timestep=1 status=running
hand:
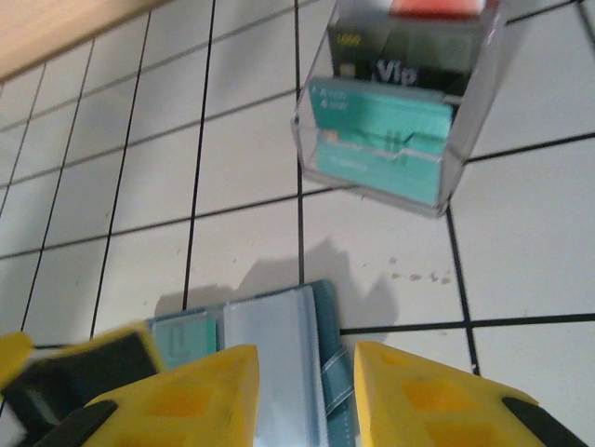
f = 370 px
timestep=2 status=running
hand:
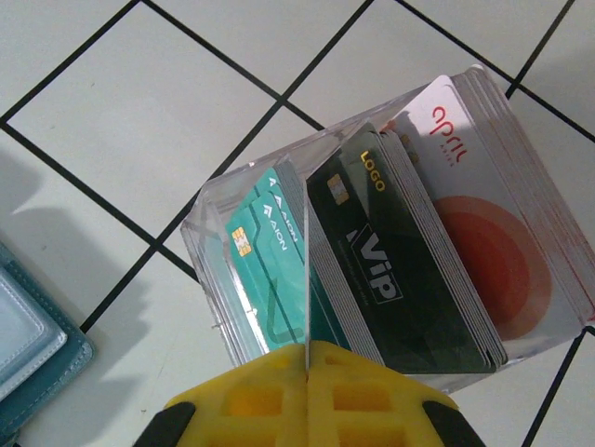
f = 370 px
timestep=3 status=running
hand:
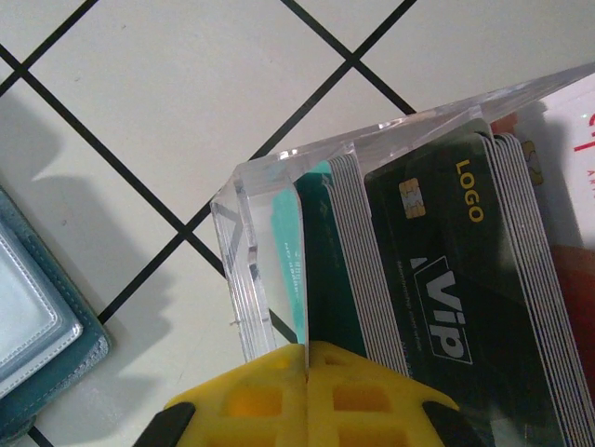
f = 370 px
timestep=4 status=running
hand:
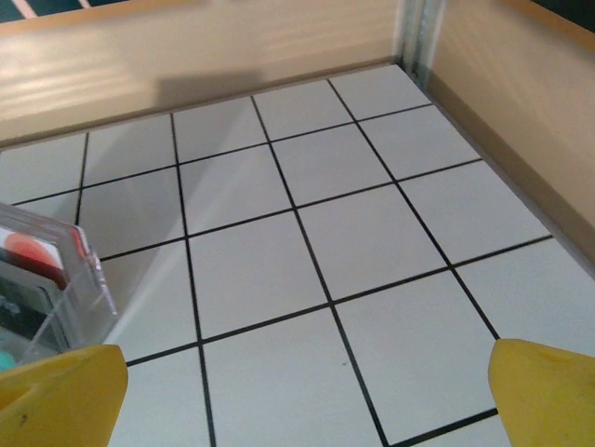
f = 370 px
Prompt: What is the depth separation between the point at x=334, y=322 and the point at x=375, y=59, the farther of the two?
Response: 0.24 meters

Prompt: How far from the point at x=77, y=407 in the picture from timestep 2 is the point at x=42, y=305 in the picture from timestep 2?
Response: 0.05 meters

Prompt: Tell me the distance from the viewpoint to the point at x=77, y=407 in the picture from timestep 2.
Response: 0.16 meters

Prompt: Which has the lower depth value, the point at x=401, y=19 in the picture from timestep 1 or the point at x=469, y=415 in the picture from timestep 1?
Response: the point at x=469, y=415 in the picture from timestep 1

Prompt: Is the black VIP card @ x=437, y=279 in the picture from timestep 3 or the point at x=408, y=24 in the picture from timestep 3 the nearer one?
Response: the black VIP card @ x=437, y=279 in the picture from timestep 3

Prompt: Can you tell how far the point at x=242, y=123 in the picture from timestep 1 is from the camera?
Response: 0.33 meters

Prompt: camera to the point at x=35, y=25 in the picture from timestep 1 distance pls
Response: 0.51 meters

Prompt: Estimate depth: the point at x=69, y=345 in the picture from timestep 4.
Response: 0.24 meters

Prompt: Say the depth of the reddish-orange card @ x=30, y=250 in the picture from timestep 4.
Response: 0.24 meters

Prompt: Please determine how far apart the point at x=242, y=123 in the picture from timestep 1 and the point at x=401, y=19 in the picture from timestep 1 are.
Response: 0.16 meters

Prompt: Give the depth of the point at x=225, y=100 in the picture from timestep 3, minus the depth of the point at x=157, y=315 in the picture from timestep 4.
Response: -0.13 meters

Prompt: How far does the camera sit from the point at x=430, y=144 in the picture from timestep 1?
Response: 0.21 meters

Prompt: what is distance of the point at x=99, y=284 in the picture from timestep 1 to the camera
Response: 0.33 meters

